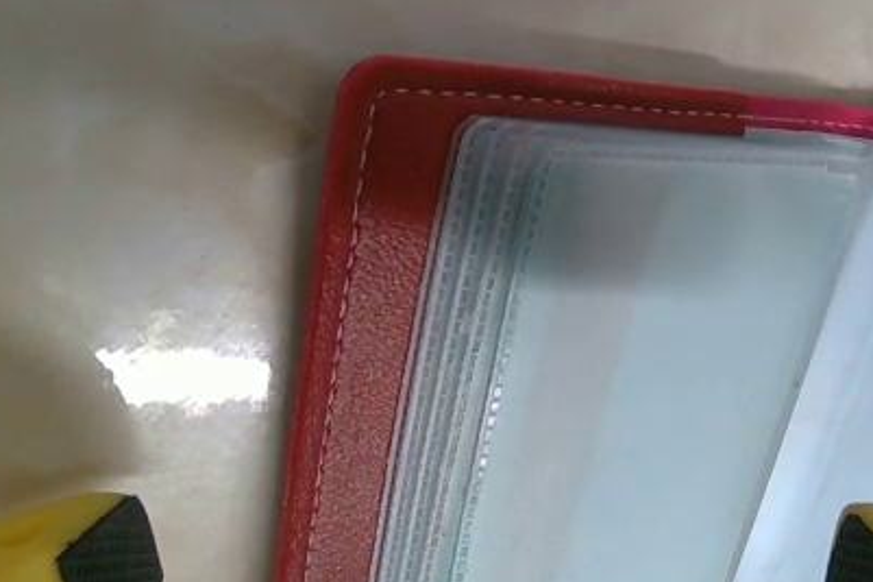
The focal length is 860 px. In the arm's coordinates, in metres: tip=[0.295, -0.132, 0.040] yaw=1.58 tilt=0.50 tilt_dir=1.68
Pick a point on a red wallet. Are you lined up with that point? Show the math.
Red wallet: pixel (345, 417)
Where the gripper would land: (423, 451)
Error right in the image ≈ -0.009 m
Error up in the image ≈ 0.005 m
Image right, in the arm's axes = (cos(yaw), sin(yaw)) = (cos(1.58), sin(1.58)) = (-0.009, 1.000)
Image up, in the arm's axes = (-sin(yaw), cos(yaw)) = (-1.000, -0.009)
Move = error right * image right + error up * image up = -0.009 * (-0.009, 1.000) + 0.005 * (-1.000, -0.009) = (-0.005, -0.009) m
Target = tip + move = (0.295, -0.132) + (-0.005, -0.009) = (0.290, -0.141) m
Length of the move = sqrt((-0.005)^2 + (-0.009)^2) = 0.010 m
Lined up (within 0.02 m)? 0.010 < 0.02, so yes
